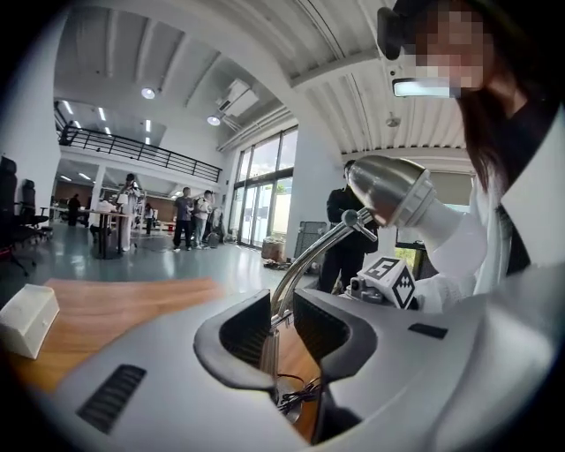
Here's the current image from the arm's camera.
whats closer to the camera pixel <223, 294> or pixel <202, 177>
Reply in plain English.
For pixel <223, 294> versus pixel <202, 177>, closer to the camera is pixel <223, 294>.
From where this photo was taken, how far away is pixel <245, 178>? Reply in plain English.
Pixel <245, 178> is at a depth of 5.29 metres.
What's the distance from my viewpoint to pixel <175, 131>? Reply in plain English.
From the lens, pixel <175, 131> is about 3.97 metres away.
which one is more distant pixel <273, 211> or pixel <237, 277>
Reply in plain English.
Between pixel <273, 211> and pixel <237, 277>, the greater distance from the camera belongs to pixel <273, 211>.
depth of pixel <258, 139>
Reply in plain English.
The distance from the camera to pixel <258, 139> is 4.97 metres.
How much is the distance from pixel <223, 294> to pixel <273, 211>? Reply in plain English.
The straight-line distance between pixel <223, 294> and pixel <273, 211> is 3.66 metres.
